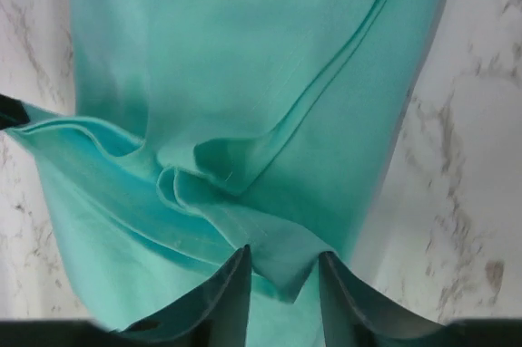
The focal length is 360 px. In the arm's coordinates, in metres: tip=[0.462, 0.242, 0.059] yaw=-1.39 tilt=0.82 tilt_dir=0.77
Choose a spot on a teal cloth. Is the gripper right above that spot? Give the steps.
Teal cloth: at (232, 126)
Spot straight below the gripper: (293, 252)
Error right in the picture ~ -0.045 m
Error up in the picture ~ 0.055 m
Picture right, in the arm's axes = (cos(yaw), sin(yaw)) = (cos(-1.39), sin(-1.39)) = (0.180, -0.984)
Picture up, in the arm's axes = (-sin(yaw), cos(yaw)) = (0.984, 0.180)
Move = error right * picture right + error up * picture up = -0.045 * (0.180, -0.984) + 0.055 * (0.984, 0.180) = (0.046, 0.054) m
New position = tip + move = (0.462, 0.242) + (0.046, 0.054) = (0.508, 0.296) m
Length of the move = sqrt(0.046**2 + 0.054**2) = 0.071 m
Lined up (within 0.02 m)? 0.071 >= 0.02, so no
